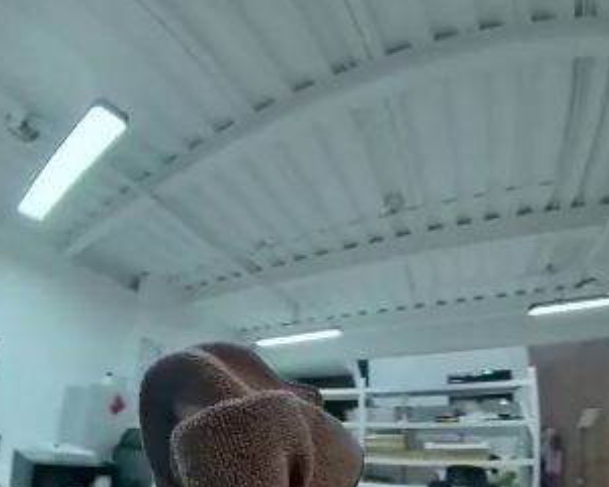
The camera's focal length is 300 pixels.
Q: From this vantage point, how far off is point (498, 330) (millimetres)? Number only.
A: 5949
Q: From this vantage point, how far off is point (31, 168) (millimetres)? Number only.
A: 2832
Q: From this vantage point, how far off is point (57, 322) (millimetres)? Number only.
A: 3304
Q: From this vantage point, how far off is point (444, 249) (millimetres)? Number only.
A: 4360
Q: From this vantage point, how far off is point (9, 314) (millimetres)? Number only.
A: 2710
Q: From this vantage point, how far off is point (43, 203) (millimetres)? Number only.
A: 2330
